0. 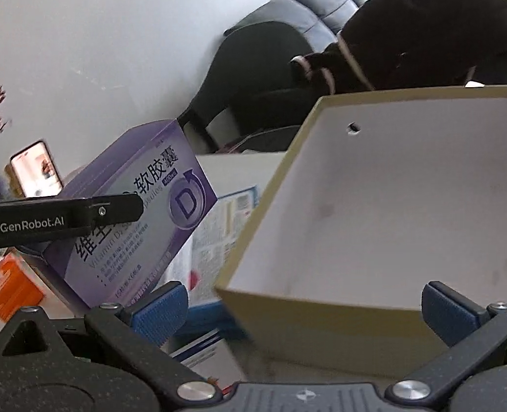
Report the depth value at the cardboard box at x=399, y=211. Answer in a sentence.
Relative to the camera, the cardboard box at x=399, y=211 sits at a depth of 0.405 m.
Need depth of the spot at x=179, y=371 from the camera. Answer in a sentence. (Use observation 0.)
The estimated depth of the spot at x=179, y=371 from the camera is 0.065 m.
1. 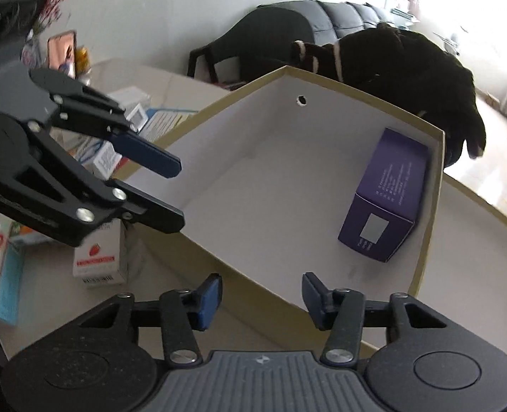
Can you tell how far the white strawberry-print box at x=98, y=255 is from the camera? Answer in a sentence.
The distance between the camera and the white strawberry-print box at x=98, y=255 comes out to 0.247 m.
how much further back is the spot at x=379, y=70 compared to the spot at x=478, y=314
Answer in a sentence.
From the camera, the spot at x=379, y=70 is more distant than the spot at x=478, y=314 by 0.484 m.
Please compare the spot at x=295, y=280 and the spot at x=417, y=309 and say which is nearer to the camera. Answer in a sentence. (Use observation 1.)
Of the spot at x=295, y=280 and the spot at x=417, y=309, the lower depth value goes to the spot at x=417, y=309.
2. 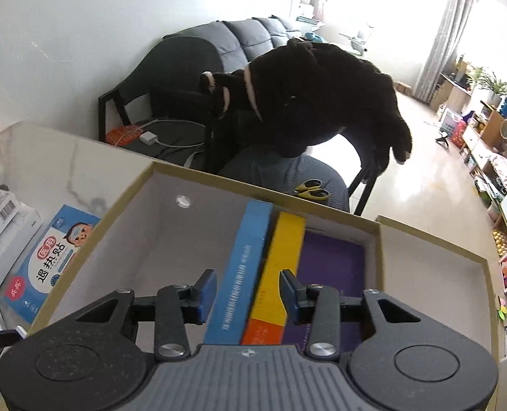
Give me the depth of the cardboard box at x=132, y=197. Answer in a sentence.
Seen from the camera, the cardboard box at x=132, y=197 lies at a depth of 0.232 m.
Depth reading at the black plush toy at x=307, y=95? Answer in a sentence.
The distance between the lens and the black plush toy at x=307, y=95 is 0.732 m.
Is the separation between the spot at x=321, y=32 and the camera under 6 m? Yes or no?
yes
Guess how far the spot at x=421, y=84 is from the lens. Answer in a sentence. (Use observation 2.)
Relative to the camera, the spot at x=421, y=84 sits at a depth of 3.184 m.
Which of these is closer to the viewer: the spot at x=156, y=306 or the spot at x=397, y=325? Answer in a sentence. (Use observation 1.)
When the spot at x=156, y=306 and the spot at x=397, y=325 are compared by distance to the camera, the closer is the spot at x=397, y=325.
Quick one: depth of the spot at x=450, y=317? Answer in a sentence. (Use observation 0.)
The camera is separated from the spot at x=450, y=317 by 0.095 m.
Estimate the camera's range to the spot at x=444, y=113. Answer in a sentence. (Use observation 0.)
The spot at x=444, y=113 has a depth from the camera of 0.371 m.
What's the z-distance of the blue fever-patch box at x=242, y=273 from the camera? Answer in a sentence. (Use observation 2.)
As far as I can tell, the blue fever-patch box at x=242, y=273 is 0.188 m from the camera.
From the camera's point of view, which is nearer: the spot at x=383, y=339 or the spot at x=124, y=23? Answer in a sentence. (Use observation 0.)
Weighing the spot at x=383, y=339 against the spot at x=124, y=23 for camera distance, the nearer is the spot at x=383, y=339.
